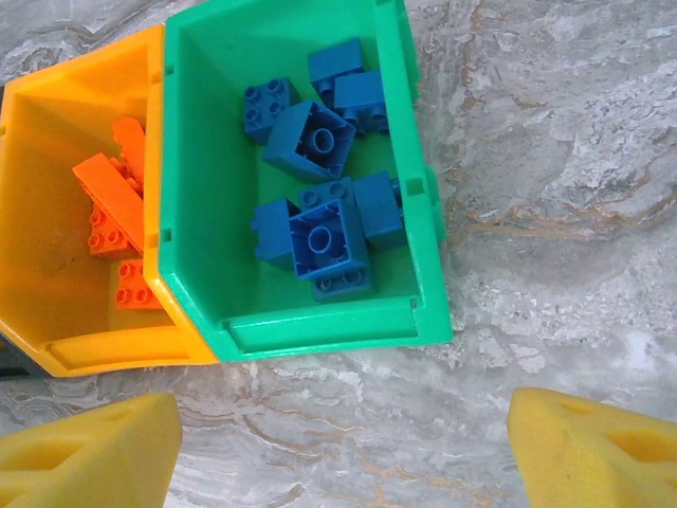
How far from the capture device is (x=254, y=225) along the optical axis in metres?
0.227

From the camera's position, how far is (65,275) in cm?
26.3

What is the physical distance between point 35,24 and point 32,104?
0.214 metres

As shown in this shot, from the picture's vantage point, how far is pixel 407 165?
158mm

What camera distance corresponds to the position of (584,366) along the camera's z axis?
19.2 centimetres

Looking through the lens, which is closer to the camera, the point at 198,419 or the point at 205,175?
the point at 205,175

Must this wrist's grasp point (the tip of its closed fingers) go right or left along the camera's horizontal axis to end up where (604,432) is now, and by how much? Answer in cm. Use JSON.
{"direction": "right", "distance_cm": 4.4}

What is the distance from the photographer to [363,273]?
0.209m

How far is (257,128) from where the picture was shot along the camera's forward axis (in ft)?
0.824

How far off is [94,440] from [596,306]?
0.207 metres

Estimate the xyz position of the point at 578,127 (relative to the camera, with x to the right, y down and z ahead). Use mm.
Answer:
(125, -66, 214)

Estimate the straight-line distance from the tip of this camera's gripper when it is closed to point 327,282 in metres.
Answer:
0.124

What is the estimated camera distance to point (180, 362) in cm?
22.5

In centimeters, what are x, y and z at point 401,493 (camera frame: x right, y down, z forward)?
(3.1, 12.0, 20.6)

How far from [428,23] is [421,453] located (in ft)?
0.819

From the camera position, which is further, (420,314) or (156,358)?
(156,358)

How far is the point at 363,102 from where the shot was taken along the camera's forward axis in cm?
22.0

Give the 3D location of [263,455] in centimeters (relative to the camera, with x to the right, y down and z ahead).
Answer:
(-4.3, 11.4, 23.4)

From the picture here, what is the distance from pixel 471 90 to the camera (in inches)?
9.37

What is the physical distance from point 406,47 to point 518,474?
0.212m

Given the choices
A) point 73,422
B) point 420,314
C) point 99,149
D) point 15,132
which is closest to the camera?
point 73,422

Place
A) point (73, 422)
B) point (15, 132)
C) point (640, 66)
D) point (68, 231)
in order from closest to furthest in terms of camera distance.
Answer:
1. point (73, 422)
2. point (640, 66)
3. point (15, 132)
4. point (68, 231)

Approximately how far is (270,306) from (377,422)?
3.49 inches

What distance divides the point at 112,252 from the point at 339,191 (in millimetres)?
169

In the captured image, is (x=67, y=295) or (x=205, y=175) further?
(x=67, y=295)

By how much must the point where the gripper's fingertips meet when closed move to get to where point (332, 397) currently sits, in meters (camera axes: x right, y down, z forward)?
(-0.005, 0.043, 0.134)

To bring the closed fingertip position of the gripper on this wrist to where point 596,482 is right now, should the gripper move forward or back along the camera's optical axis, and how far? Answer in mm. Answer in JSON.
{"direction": "back", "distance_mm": 30}
